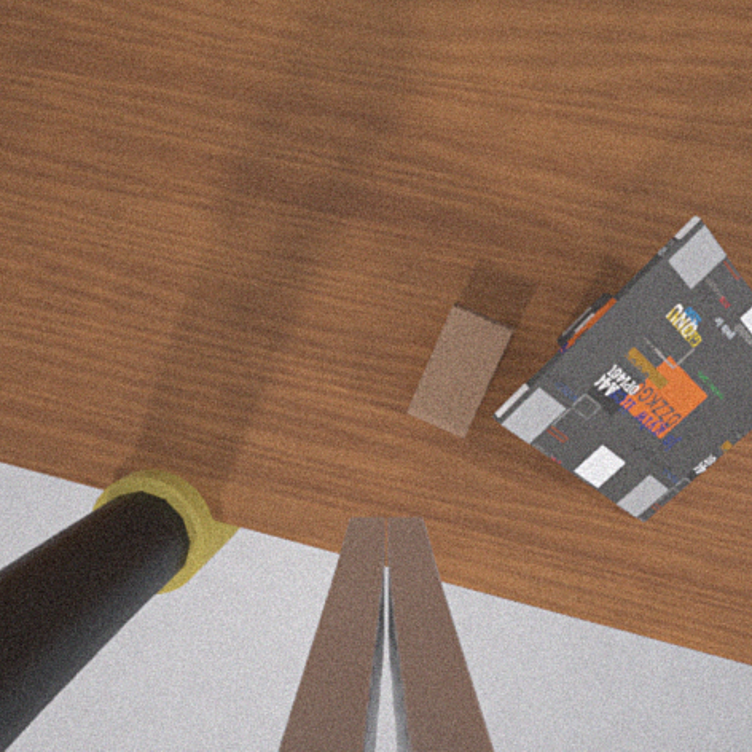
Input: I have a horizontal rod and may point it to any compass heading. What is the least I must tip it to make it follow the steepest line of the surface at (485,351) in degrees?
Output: 0°
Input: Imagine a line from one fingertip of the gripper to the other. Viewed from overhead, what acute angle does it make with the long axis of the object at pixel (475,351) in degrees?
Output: 68°
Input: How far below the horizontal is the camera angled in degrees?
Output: 75°
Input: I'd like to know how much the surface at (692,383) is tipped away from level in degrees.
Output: 36°
